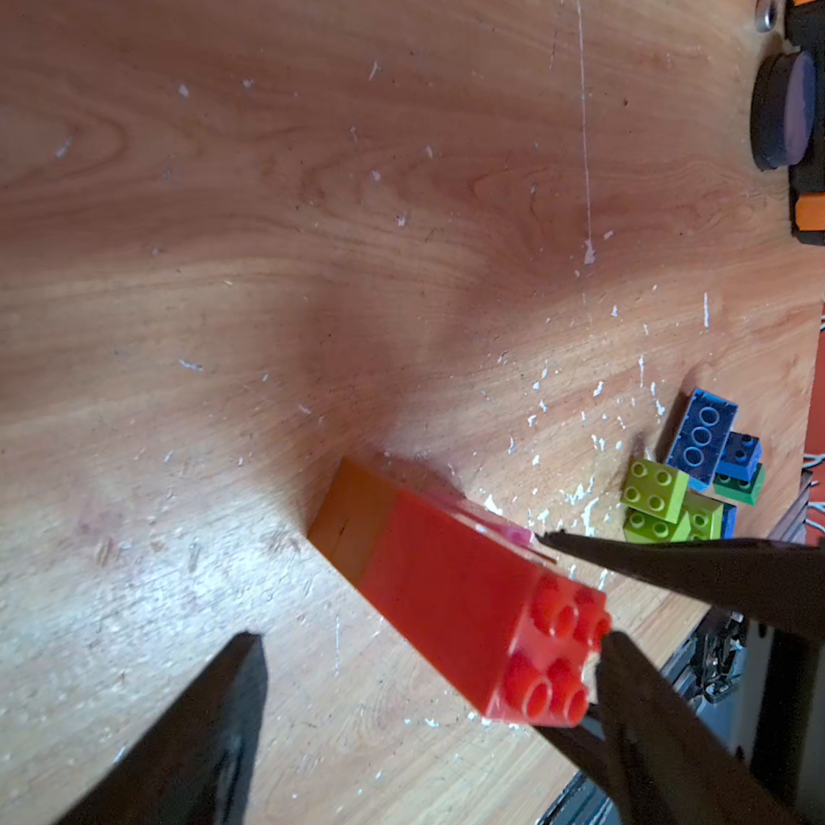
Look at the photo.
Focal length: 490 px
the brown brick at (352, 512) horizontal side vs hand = left
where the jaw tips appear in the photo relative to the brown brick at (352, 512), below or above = below
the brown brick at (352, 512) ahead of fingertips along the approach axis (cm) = 7.0
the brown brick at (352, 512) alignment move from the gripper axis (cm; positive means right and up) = (-2.6, -2.7)
